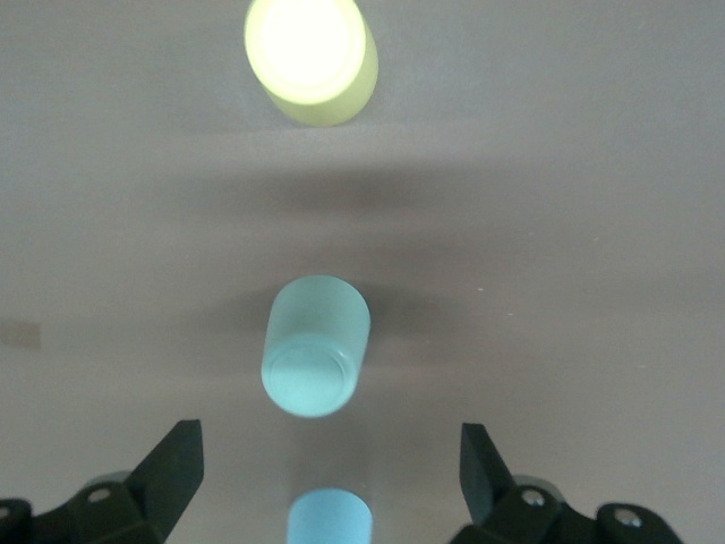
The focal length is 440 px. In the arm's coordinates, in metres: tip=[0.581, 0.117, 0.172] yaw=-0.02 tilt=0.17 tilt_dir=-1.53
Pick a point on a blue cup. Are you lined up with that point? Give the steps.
Blue cup: pixel (318, 328)
Going straight down, the gripper lands at: (344, 312)
Offset right in the picture ≈ -0.015 m
Offset up in the picture ≈ 0.000 m
Picture right, in the arm's axes = (cos(yaw), sin(yaw)) = (cos(-0.02), sin(-0.02)) = (1.000, -0.020)
Picture up, in the arm's axes = (-sin(yaw), cos(yaw)) = (0.020, 1.000)
Move = offset right × picture right + offset up × picture up = -0.015 × (1.000, -0.020) + 0.000 × (0.020, 1.000) = (-0.015, 0.000) m
Goal = tip + move = (0.581, 0.117) + (-0.015, 0.000) = (0.566, 0.117) m
Length of the move = √((-0.015)² + 0.000²) = 0.015 m
Lined up (within 0.02 m)? 0.015 < 0.02, so yes
